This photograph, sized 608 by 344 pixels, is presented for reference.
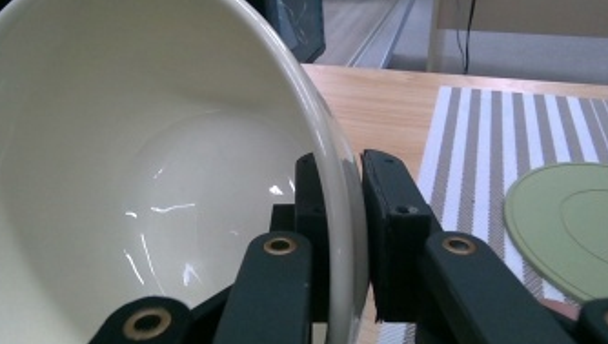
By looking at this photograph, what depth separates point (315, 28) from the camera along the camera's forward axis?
199.6 centimetres

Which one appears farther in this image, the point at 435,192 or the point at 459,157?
the point at 459,157

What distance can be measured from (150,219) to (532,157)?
333mm

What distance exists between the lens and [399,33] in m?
1.707

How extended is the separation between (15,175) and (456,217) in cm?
28.0

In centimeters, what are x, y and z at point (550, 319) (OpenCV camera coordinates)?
(3.3, 2.0, 5.3)

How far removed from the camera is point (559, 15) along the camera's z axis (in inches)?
53.25

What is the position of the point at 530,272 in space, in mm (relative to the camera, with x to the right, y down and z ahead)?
(153, 67, 263)

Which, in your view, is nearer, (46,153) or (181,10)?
(181,10)

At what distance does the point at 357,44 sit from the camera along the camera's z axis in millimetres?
2307

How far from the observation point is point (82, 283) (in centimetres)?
17.2

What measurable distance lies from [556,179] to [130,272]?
1.074 feet

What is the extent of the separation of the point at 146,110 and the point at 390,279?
0.140m

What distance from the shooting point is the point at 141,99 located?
0.172 meters

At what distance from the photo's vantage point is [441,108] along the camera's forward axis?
1.447 feet

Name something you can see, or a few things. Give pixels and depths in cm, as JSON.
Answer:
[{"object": "bowl", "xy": [128, 168], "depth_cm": 18.0}]

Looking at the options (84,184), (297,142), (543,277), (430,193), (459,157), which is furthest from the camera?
(459,157)

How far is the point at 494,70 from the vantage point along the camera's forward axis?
1941mm
